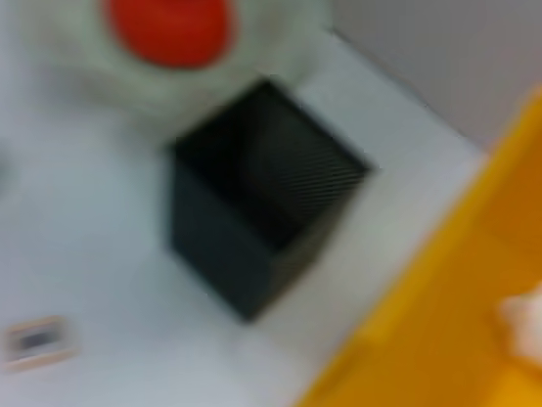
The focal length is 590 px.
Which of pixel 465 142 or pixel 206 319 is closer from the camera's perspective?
pixel 206 319

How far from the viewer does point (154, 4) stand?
37.4 centimetres

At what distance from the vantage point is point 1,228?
0.34 m

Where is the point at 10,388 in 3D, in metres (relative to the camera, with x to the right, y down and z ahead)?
(-0.133, 0.095, 0.304)

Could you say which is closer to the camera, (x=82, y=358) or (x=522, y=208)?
(x=82, y=358)

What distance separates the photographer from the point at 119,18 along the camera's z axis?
0.39m

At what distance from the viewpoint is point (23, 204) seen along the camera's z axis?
13.75 inches

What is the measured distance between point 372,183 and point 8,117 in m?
0.24

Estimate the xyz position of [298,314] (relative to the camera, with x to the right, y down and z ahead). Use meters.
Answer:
(0.017, 0.067, 0.353)

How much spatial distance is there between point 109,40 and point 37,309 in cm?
18.6

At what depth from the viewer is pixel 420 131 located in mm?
439

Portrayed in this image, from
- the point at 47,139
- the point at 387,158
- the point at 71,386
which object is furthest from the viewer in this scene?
the point at 387,158

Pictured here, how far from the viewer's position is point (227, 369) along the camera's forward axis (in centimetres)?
33.0

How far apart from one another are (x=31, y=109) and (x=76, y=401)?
0.18 meters

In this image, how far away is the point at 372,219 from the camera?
0.40m

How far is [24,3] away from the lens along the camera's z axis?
38.5 centimetres
